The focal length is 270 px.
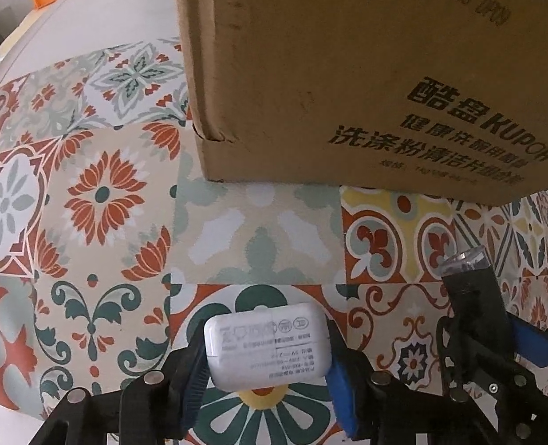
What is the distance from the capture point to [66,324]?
0.361 ft

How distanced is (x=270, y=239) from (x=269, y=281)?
22 mm

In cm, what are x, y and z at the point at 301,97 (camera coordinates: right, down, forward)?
(0.9, -4.0, 8.0)

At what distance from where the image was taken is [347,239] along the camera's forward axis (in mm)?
147

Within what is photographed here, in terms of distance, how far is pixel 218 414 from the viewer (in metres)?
0.11

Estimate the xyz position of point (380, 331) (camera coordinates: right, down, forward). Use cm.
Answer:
(6.0, 5.9, 13.5)

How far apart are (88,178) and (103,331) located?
3.56 inches

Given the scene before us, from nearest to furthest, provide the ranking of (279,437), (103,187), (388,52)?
1. (388,52)
2. (279,437)
3. (103,187)

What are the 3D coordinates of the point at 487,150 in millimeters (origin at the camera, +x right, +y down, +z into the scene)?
(99, -38, 96)

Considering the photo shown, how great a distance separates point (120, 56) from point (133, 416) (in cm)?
24.3

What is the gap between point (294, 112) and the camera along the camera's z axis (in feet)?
0.29

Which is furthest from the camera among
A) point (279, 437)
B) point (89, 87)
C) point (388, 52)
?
point (89, 87)

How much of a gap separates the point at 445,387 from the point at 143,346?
0.15 m

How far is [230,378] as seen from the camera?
79 millimetres

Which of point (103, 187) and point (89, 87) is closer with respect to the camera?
point (103, 187)

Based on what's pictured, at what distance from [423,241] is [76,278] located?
208mm

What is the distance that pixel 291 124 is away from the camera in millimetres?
94

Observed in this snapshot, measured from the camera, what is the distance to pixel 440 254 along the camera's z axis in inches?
6.12

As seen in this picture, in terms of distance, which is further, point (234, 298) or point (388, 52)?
point (234, 298)

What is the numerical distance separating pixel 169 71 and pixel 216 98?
0.425ft

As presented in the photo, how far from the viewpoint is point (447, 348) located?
0.10 m

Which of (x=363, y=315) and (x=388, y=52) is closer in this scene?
(x=388, y=52)

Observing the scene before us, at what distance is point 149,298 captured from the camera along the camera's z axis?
0.403ft
